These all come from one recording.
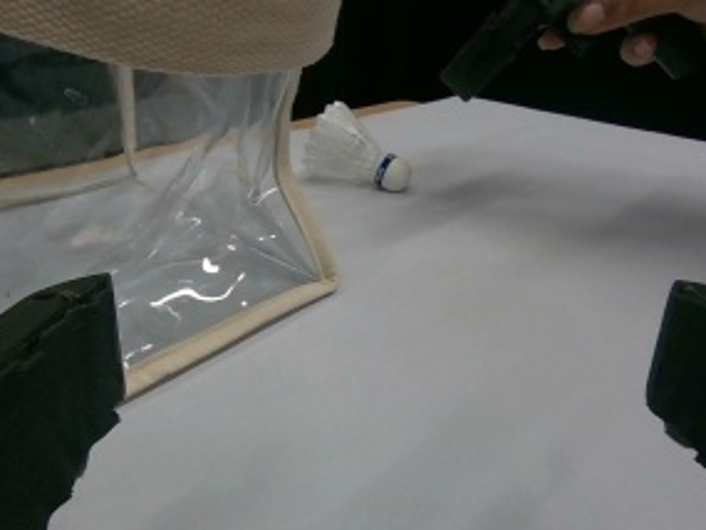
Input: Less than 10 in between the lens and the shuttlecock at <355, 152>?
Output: No
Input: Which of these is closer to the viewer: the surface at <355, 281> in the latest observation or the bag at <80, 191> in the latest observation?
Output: It's the surface at <355, 281> in the latest observation.
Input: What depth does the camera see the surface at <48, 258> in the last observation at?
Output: Roughly 12.0 in from the viewpoint.
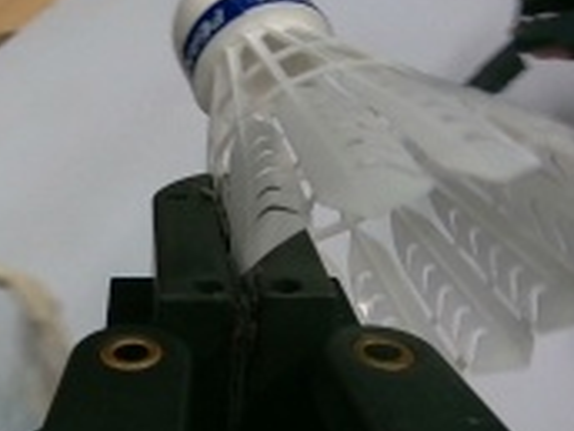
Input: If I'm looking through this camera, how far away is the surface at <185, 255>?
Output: It's roughly 3.4 in from the lens.
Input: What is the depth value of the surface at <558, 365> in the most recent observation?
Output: Around 16.6 in.
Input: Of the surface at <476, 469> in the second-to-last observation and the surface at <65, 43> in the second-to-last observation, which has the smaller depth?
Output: Closer: the surface at <65, 43> in the second-to-last observation
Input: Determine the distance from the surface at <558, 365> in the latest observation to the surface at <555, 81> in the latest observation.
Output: Straight line: 9.1 in.
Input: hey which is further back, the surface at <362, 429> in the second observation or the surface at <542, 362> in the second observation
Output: The surface at <542, 362> in the second observation lies farther out.
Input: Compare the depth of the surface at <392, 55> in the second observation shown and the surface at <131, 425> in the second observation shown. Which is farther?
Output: The farther one is the surface at <392, 55> in the second observation shown.
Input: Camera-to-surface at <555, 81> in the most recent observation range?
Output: About 22.3 in from the camera.
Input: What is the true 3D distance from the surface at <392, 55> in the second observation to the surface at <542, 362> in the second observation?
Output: That's roughly 9.9 in.
